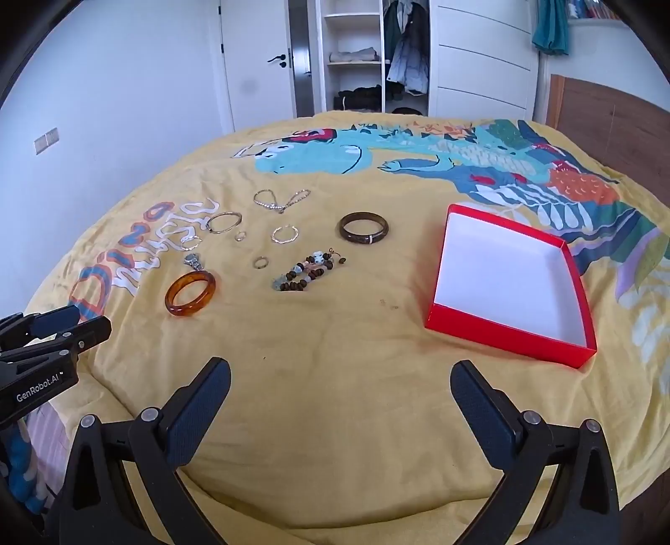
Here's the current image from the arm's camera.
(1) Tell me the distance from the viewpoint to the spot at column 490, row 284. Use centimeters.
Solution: 28.5
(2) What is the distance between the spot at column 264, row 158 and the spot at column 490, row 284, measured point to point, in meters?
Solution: 0.652
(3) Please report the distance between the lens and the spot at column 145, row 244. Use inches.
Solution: 14.8
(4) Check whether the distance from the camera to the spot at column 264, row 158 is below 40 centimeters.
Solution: no
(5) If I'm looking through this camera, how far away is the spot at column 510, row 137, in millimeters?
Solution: 774
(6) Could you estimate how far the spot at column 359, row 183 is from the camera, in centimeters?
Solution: 47.9
